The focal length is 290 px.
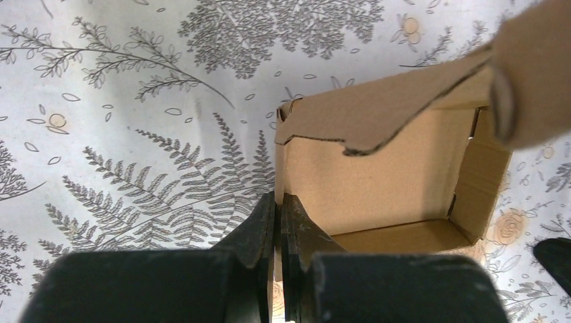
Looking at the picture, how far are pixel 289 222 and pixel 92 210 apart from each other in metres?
0.125

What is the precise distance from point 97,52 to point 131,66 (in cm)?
1.7

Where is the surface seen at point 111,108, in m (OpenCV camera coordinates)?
(-0.095, -0.031, 0.155)

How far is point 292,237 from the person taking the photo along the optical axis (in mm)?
88

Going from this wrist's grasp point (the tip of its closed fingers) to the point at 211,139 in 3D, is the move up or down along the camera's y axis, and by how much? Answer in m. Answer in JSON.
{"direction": "up", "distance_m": 0.033}

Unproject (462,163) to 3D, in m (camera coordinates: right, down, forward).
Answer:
(0.112, 0.000, 0.184)

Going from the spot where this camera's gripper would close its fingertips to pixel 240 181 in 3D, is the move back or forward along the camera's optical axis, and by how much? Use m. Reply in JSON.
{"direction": "forward", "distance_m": 0.026}

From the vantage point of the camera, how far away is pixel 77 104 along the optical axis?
5.97 inches

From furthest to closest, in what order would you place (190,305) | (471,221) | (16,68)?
(471,221) > (16,68) > (190,305)

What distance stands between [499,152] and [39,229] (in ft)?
0.857

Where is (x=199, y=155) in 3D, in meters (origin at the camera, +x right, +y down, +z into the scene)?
(-0.051, -0.006, 0.168)

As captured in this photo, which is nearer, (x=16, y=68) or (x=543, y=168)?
(x=16, y=68)

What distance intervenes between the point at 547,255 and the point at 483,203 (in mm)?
60

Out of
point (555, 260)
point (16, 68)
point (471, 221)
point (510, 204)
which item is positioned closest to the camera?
point (555, 260)

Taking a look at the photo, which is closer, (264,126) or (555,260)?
(555,260)

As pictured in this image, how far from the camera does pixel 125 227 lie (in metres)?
0.166

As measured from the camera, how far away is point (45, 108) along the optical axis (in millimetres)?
149

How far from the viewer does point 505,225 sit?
222mm

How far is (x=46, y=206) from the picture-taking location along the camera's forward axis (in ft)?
0.513

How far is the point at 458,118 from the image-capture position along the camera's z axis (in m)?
0.172

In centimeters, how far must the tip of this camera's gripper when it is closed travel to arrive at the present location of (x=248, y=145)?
4.4

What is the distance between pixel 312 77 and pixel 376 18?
2.14 inches

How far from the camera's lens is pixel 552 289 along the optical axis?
0.243m

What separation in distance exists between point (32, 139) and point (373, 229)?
0.199m

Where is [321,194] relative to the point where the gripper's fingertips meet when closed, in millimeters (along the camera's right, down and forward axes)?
(22, -2, 14)

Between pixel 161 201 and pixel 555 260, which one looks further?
pixel 161 201

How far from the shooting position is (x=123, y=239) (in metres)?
0.167
